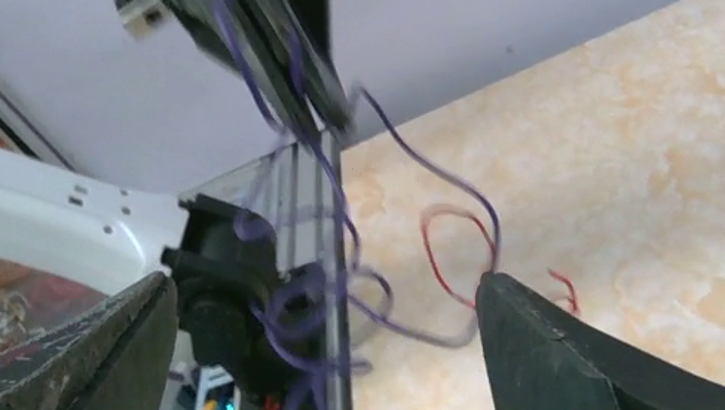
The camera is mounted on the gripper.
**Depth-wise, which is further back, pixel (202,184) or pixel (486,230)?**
pixel (202,184)

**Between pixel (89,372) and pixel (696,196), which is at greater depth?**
pixel (696,196)

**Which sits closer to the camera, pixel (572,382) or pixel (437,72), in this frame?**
pixel (572,382)

